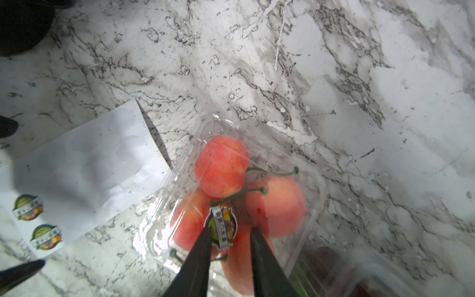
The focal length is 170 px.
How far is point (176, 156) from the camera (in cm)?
14.7
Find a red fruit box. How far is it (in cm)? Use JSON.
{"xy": [238, 185], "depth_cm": 11.3}
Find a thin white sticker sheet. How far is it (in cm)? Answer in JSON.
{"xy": [84, 176], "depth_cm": 13.8}
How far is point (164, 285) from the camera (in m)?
0.142
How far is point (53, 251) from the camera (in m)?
0.134
